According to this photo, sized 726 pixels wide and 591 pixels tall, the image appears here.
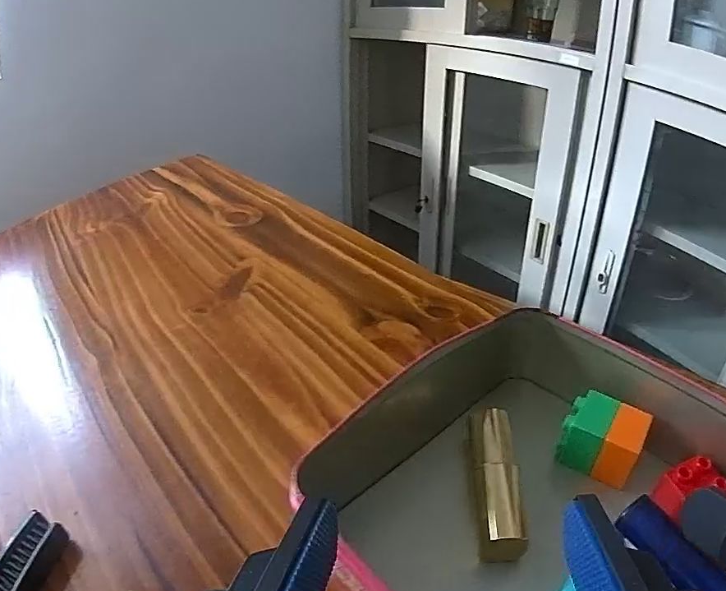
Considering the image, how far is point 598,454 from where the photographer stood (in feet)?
0.743

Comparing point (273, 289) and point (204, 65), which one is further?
point (204, 65)

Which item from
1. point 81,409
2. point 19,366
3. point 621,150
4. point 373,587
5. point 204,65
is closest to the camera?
point 373,587

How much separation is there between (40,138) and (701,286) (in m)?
1.639

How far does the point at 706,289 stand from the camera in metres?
1.024

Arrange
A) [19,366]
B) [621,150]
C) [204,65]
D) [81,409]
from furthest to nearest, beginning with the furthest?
[204,65]
[621,150]
[19,366]
[81,409]

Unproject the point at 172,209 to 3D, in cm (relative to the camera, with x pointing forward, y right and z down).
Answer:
(58.4, -23.4, -11.0)

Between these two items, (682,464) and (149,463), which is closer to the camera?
(682,464)

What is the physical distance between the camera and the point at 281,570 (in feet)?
0.273

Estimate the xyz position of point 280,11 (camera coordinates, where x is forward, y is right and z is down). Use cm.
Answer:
(124.2, -25.5, -79.3)

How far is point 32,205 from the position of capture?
3.460ft

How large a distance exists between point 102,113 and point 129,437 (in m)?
1.101

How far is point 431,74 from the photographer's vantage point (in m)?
1.182

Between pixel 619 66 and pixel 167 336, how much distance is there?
2.836 ft

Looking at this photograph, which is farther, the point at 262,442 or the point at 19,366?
the point at 19,366

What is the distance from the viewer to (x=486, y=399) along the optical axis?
0.290 metres

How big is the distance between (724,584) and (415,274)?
329mm

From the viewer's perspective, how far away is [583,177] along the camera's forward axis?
3.106 ft

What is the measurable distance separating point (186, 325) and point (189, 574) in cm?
20.9

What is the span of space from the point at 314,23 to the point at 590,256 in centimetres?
100.0

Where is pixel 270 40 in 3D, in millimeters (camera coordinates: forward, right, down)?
(1268, -277, -711)

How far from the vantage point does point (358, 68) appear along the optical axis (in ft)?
4.691

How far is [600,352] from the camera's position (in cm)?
25.5
